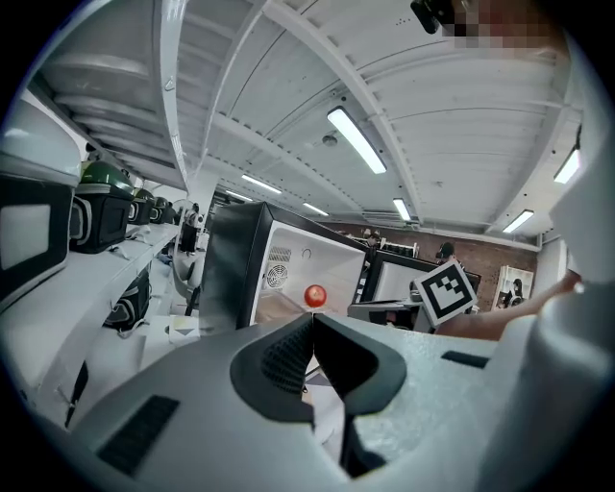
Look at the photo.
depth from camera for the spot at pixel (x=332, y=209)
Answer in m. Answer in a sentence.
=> The spot at pixel (x=332, y=209) sits 4.78 metres from the camera.
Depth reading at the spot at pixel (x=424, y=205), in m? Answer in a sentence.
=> Looking through the camera, the spot at pixel (x=424, y=205) is about 3.03 metres away.
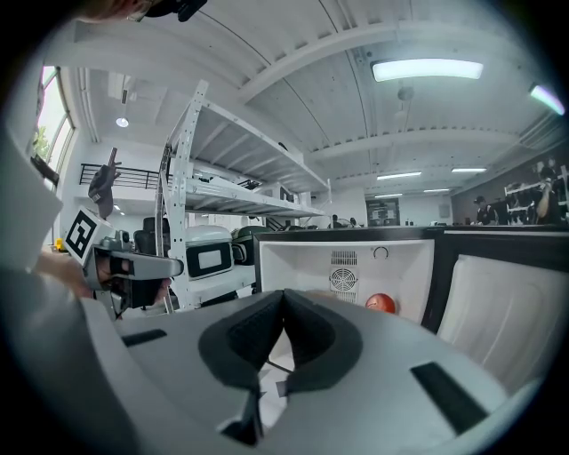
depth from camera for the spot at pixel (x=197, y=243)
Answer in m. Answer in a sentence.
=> The spot at pixel (x=197, y=243) sits 0.56 metres from the camera.
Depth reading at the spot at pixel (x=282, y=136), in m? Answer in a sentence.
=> Looking through the camera, the spot at pixel (x=282, y=136) is about 2.09 metres away.
